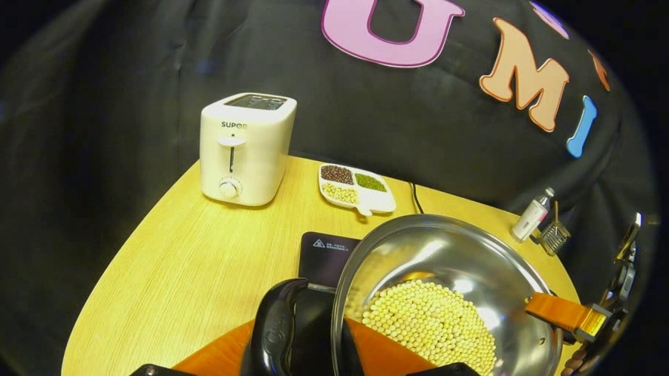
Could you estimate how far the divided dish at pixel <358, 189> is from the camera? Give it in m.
0.471 m
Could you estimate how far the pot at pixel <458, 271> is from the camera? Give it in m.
0.225 m
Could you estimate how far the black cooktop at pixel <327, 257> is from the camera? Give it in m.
0.236 m
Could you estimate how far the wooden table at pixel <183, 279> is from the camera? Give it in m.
0.192 m
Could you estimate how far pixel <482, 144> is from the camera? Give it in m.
0.539 m
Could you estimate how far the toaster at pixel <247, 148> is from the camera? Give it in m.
0.287 m
